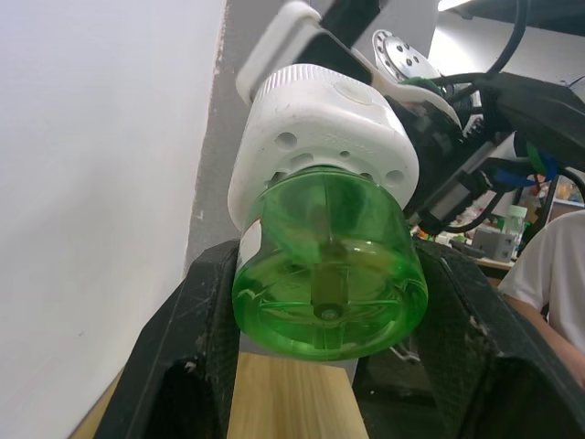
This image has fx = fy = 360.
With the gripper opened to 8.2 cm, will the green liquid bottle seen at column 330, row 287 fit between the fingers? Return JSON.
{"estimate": true}
